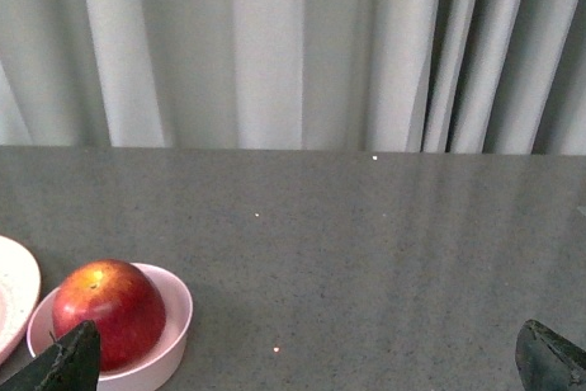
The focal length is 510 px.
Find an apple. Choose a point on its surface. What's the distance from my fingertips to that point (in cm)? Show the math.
Where the fingertips would meet: at (306, 335), depth ≈ 10.0 cm
Apple: at (107, 291), depth ≈ 34.3 cm
Forward = object depth − fingertip depth = 34.3 − 10.0 = 24.3 cm
Right of the fingertips ≈ -11.6 cm
Down from the fingertips ≈ 2.5 cm
Distance = √(forward² + right² + down²) = √(24.3² + (-11.6)² + 2.5²) = 27.0 cm
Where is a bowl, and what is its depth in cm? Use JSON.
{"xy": [121, 386], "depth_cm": 34.4}
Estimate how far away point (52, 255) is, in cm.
51.9
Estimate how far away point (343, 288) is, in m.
0.475
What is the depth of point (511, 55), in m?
0.633
